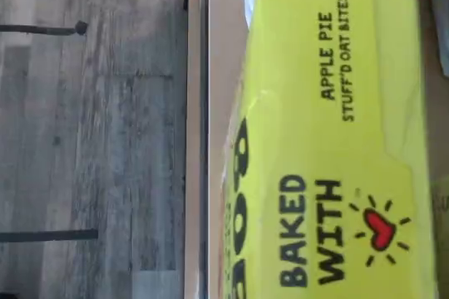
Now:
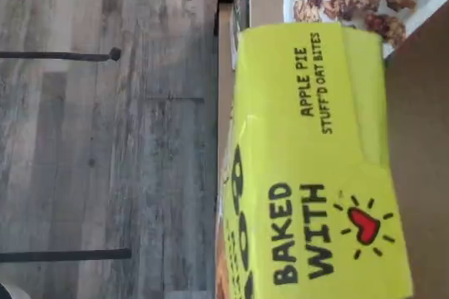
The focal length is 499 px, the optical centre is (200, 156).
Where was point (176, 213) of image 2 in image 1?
[144, 193]
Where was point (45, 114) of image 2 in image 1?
[7, 90]
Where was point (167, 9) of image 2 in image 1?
out of view
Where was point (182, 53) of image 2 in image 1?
[151, 28]
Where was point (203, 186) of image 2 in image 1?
[172, 165]
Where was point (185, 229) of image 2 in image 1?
[154, 209]
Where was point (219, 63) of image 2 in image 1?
[188, 39]
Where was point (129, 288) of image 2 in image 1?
[95, 269]
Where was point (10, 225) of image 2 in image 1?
out of view
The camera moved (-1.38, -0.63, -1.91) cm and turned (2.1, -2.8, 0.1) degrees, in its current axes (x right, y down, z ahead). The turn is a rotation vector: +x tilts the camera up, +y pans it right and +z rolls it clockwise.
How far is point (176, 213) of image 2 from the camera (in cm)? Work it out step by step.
Match in image 1: (144, 193)
Lens distortion: small
Corrected for the turn = (144, 193) rotated by (-2.1, 2.8, -0.1) degrees = (169, 211)
Disparity in x = 169 - 176 = -7 px, too small to triangulate
Depth by eye ≈ 104.5 cm
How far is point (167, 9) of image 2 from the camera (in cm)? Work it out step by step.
Match in image 1: out of view, so can't triangulate
Depth by eye ≈ 123.1 cm
